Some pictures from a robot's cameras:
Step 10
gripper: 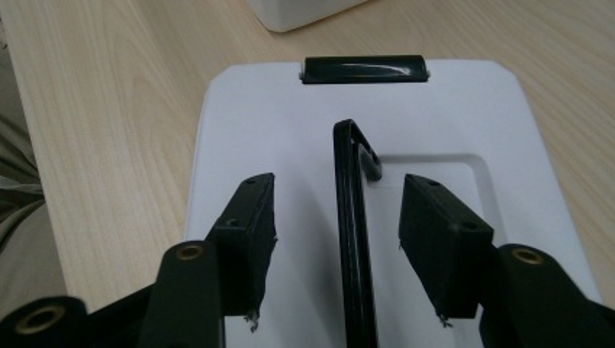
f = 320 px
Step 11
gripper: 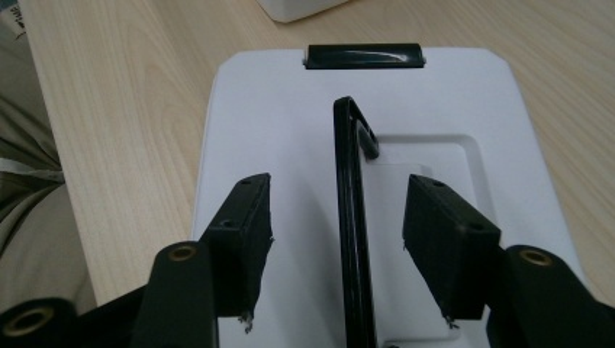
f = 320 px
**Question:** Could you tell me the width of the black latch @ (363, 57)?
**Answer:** 15 mm

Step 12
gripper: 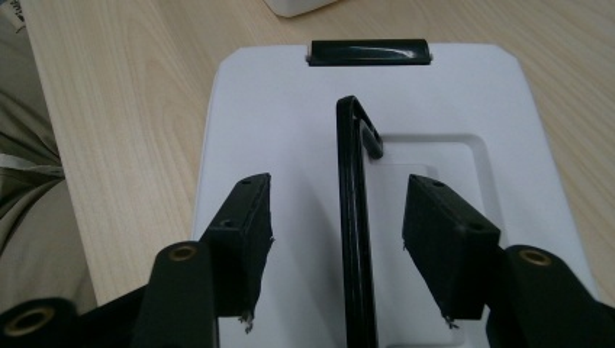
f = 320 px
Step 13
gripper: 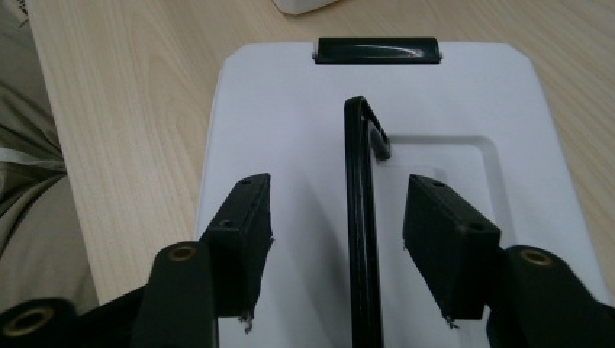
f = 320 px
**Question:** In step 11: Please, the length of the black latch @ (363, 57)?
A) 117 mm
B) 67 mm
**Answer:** B

